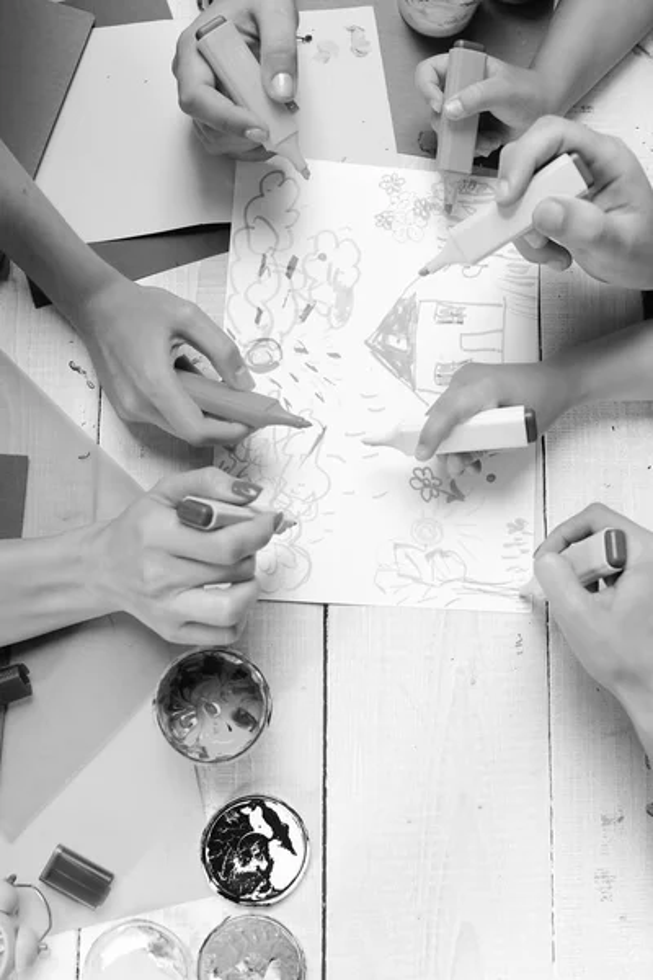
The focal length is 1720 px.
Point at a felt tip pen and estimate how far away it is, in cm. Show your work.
Pixel: (459, 128)
Endpoints: (448, 213), (467, 41)
Size in pixels = sqrt((467 - 448)^2 + (213 - 41)^2) = 173 px
Physical size: about 11.4 cm
Distance = focal length * physical size / size in pixels = 1720 * 11.4 / 173 = 113.3 cm
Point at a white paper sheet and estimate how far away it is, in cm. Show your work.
Pixel: (368, 379)
Endpoints: (328, 164), (420, 605)
Size in pixels = sqrt((420 - 328)^2 + (605 - 164)^2) = 450 px
Physical size: about 30.2 cm
Distance = focal length * physical size / size in pixels = 1720 * 30.2 / 450 = 115.4 cm
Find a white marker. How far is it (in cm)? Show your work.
Pixel: (513, 216)
Endpoints: (420, 275), (585, 165)
Size in pixels = sqrt((585 - 420)^2 + (275 - 165)^2) = 198 px
Physical size: about 12.2 cm
Distance = focal length * physical size / size in pixels = 1720 * 12.2 / 198 = 106.0 cm
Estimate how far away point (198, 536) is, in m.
1.016
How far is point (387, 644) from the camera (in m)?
1.130
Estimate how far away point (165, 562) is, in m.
1.027
